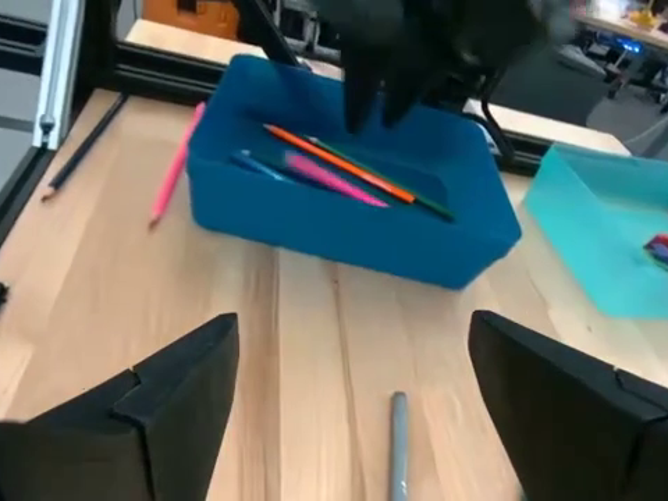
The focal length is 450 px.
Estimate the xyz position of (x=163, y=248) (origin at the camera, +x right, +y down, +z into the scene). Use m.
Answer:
(-0.123, -0.002, 0.319)

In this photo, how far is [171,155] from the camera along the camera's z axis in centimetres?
39.5

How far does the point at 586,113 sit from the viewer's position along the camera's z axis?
194.0 cm

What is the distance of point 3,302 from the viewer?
0.254 meters

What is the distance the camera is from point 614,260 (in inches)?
15.88

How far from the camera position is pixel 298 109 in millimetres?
458

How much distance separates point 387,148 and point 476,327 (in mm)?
405

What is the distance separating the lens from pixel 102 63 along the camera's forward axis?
0.422 meters

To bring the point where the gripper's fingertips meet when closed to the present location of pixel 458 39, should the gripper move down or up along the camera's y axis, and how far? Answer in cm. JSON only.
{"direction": "up", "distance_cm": 15.2}

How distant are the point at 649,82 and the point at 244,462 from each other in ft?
15.543

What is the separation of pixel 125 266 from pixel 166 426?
262 millimetres

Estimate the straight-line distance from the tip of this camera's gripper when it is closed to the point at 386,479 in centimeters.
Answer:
18.1

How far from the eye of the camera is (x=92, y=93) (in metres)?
0.426

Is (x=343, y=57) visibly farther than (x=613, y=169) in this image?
No

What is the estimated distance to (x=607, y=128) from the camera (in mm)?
3257

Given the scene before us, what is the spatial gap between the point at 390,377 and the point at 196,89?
340 millimetres

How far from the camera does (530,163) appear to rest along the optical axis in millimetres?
565

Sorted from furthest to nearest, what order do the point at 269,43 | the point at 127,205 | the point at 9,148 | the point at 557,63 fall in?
the point at 557,63 → the point at 9,148 → the point at 269,43 → the point at 127,205

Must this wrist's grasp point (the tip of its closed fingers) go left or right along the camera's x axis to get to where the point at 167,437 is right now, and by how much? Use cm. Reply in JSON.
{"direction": "left", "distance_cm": 2.9}

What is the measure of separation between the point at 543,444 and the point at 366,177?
1.250ft

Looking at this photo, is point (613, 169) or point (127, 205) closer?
point (127, 205)

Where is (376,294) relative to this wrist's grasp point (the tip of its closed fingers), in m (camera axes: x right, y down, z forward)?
(0.027, 0.014, 0.240)

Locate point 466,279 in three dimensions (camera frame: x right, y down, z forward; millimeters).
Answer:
(104, 22, 361)

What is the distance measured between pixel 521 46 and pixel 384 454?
24.1 centimetres

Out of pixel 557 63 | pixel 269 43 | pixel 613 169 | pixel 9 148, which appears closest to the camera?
pixel 269 43

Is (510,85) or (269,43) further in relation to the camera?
(510,85)

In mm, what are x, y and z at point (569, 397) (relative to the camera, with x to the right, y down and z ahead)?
(37, 23, 73)
